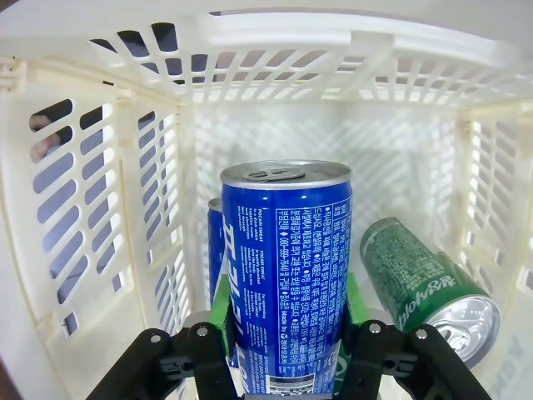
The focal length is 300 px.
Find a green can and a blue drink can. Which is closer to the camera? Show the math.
Green can: pixel (425, 284), depth ≈ 12.8 cm
Blue drink can: pixel (287, 267), depth ≈ 10.1 cm
Compare the depths: 10.1 < 12.8
Closer to the camera: blue drink can
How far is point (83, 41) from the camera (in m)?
0.07
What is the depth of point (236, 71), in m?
0.14
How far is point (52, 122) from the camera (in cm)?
9.3
